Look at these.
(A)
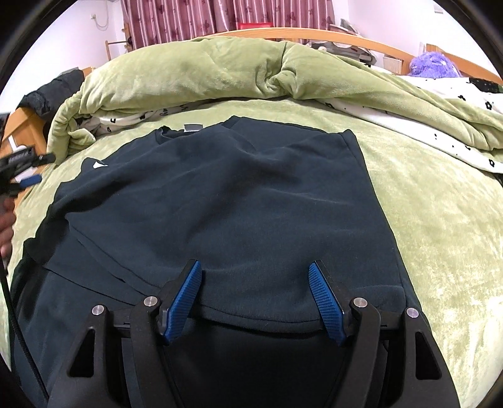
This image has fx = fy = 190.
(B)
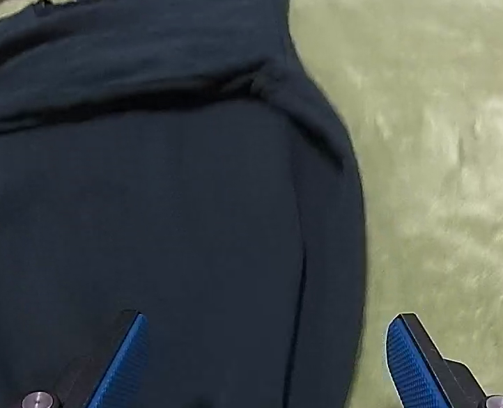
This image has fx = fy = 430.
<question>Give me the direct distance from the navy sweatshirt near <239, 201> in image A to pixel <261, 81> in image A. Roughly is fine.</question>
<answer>About 400 mm apart.</answer>
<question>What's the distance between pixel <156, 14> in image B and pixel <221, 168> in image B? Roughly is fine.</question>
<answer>They're about 273 mm apart.</answer>
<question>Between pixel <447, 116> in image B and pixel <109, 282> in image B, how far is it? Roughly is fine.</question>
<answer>About 232 mm.</answer>
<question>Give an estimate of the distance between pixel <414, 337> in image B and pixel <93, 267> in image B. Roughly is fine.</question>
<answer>Just about 157 mm.</answer>
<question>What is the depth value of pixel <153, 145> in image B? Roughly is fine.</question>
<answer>Estimated at 264 mm.</answer>
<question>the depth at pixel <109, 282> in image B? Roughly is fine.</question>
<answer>I'd say 194 mm.</answer>
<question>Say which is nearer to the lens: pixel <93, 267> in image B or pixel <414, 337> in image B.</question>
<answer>Pixel <414, 337> in image B is nearer the lens.</answer>
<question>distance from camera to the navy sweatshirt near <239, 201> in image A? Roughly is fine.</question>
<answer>Maybe 162 mm.</answer>
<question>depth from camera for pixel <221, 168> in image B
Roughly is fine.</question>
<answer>The depth is 238 mm.</answer>
